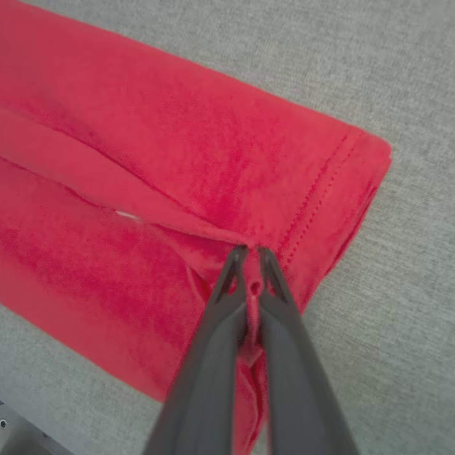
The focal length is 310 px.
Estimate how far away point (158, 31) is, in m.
0.150
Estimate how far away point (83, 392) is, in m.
0.152
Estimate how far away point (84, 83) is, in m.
0.144
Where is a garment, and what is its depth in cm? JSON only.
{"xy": [75, 163], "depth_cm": 14.0}
